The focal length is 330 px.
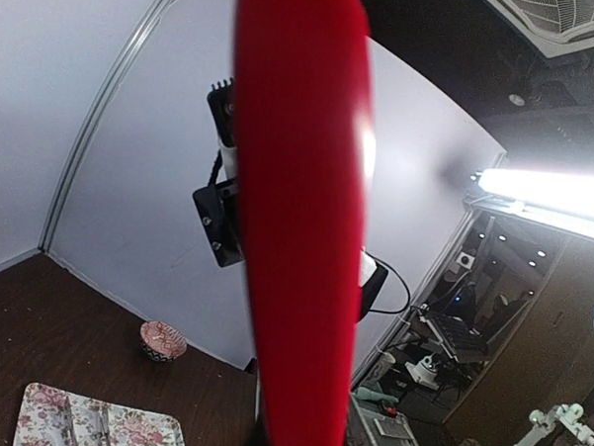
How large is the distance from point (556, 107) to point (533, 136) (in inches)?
22.95

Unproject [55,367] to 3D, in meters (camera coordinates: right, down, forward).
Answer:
(-0.460, 0.270, 0.478)

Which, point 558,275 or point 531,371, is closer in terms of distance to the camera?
point 531,371

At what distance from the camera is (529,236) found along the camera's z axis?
140.63 inches

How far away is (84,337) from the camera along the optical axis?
59.9cm

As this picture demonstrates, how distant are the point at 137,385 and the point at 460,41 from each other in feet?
10.20

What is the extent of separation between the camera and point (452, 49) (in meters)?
2.51

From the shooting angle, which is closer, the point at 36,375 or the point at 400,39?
the point at 36,375

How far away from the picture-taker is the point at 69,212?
0.80 metres

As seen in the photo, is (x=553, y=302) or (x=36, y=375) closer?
(x=36, y=375)

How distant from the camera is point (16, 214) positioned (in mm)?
608

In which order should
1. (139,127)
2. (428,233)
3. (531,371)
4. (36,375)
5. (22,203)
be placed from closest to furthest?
1. (36,375)
2. (22,203)
3. (139,127)
4. (428,233)
5. (531,371)

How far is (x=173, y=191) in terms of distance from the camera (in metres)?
0.82

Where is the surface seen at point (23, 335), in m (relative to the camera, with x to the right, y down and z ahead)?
(-0.544, 0.219, 0.481)

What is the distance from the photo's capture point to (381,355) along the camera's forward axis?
92.6 centimetres

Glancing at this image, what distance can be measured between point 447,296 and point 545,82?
93.60 inches

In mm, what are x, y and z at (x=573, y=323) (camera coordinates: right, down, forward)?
(2468, 892, 2168)

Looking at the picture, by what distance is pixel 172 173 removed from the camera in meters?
0.81

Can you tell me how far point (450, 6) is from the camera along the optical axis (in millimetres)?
2073

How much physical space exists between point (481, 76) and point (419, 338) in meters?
2.69

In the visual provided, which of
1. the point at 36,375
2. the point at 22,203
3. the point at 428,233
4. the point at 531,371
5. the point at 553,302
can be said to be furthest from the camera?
the point at 553,302

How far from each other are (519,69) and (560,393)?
8.830 feet

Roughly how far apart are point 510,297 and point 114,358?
402.5 cm
